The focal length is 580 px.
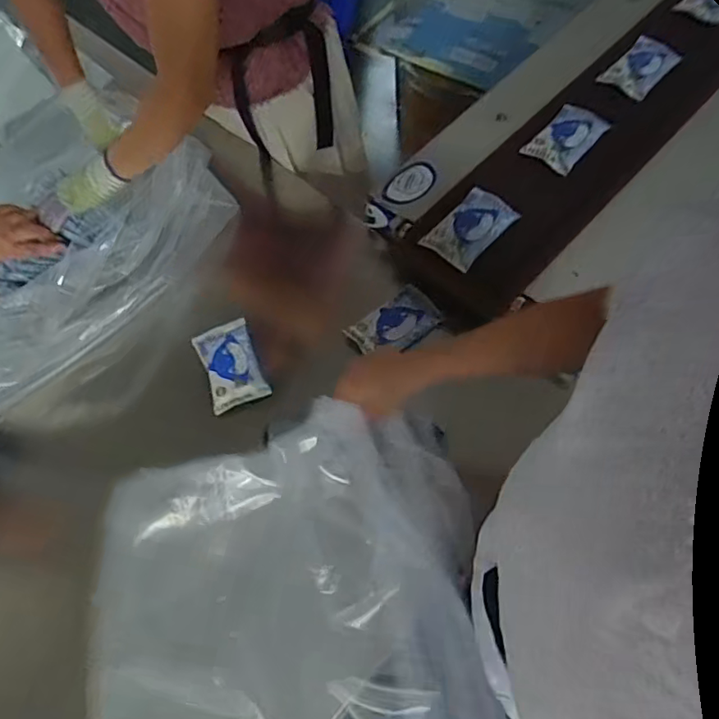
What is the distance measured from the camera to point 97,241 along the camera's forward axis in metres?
1.007

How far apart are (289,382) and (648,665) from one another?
159.4cm

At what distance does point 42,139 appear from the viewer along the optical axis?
3.473 feet

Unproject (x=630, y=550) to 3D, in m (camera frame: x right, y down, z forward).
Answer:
(0.115, 0.081, 0.248)

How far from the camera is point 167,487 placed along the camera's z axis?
2.142ft

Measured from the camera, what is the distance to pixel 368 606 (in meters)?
0.565

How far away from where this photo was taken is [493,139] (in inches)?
40.69

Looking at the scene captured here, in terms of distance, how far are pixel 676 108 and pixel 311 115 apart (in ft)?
2.141

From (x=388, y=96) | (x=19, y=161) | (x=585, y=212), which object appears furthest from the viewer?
(x=388, y=96)

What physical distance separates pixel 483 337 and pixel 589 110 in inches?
24.90

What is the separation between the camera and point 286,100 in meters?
1.021

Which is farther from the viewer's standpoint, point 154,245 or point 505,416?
point 154,245

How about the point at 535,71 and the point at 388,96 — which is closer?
the point at 535,71

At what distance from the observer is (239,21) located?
86.2 cm

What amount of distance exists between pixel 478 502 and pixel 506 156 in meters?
0.575

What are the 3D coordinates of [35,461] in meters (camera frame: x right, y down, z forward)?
(-0.521, 0.164, 0.936)

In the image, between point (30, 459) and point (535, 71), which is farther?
point (535, 71)

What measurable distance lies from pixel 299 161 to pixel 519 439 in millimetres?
700

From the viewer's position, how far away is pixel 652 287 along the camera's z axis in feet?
0.996

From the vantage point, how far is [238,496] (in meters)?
0.655

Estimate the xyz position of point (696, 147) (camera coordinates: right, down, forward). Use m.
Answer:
(0.530, -0.333, 0.914)

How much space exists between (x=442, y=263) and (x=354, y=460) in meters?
0.396

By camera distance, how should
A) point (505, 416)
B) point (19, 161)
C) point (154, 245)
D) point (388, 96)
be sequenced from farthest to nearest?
point (388, 96)
point (19, 161)
point (154, 245)
point (505, 416)
